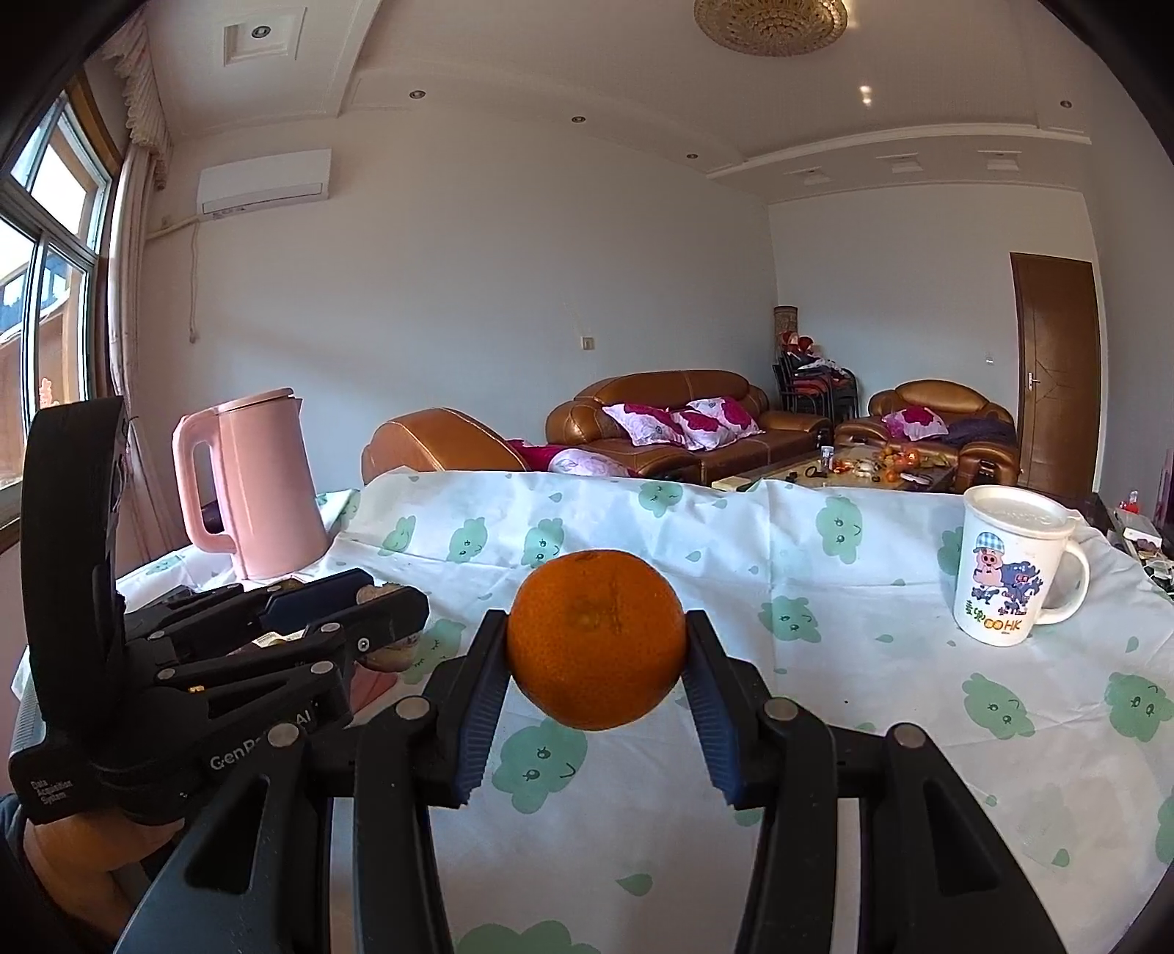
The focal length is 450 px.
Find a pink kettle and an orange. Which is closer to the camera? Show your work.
Pink kettle: at (275, 531), depth ≈ 43.4 cm
Orange: at (596, 624), depth ≈ 10.2 cm
Comparison: 10.2 < 43.4
Closer: orange
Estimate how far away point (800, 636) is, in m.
0.276
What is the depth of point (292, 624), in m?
0.153
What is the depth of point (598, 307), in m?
2.992
